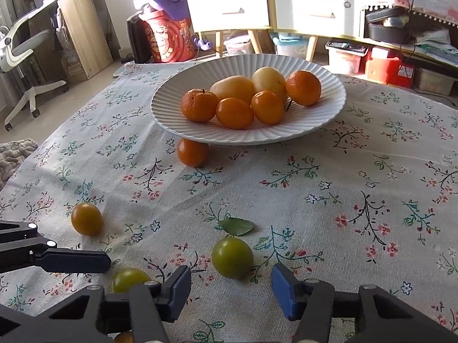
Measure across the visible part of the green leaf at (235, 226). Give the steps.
Physical span ≈ 2.8 cm
Edges: (217, 223), (252, 230)
Span in the image = √((252 − 217)² + (230 − 223)²) = 36 px
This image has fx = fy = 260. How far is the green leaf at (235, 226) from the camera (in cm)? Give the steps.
Depth = focal length × physical span / span in the image = 260 × 2.8 / 36 = 20.2 cm
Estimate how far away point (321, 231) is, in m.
0.180
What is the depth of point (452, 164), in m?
0.206
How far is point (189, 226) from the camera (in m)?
0.203
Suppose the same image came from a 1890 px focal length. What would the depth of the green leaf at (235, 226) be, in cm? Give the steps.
Depth = focal length × physical span / span in the image = 1890 × 2.8 / 36 = 147.0 cm
